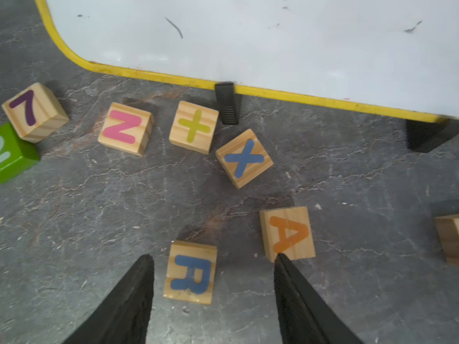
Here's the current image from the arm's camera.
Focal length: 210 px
- the whiteboard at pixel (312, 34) left or right of hand: right
- Wrist image vertical direction from the gripper axis for the whiteboard: up
- end effector tip to the light-wood letter block at pixel (286, 222) distance: 6.3 cm
